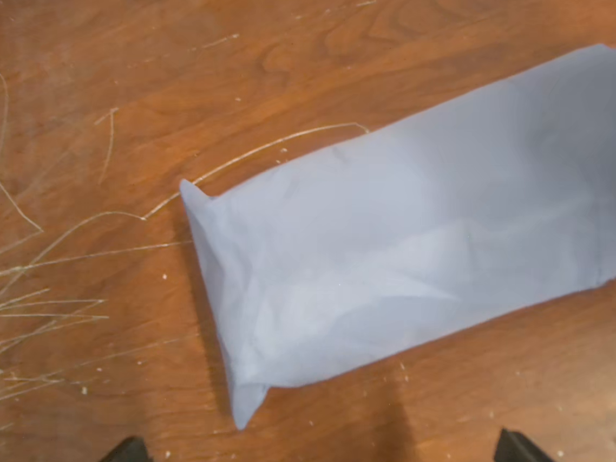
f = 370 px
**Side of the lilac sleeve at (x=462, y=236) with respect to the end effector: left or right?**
Right.

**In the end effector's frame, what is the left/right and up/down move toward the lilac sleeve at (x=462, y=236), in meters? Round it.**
Right by 0.05 meters, up by 0.03 meters.

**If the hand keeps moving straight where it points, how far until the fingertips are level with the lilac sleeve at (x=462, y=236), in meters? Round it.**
0.05 meters.

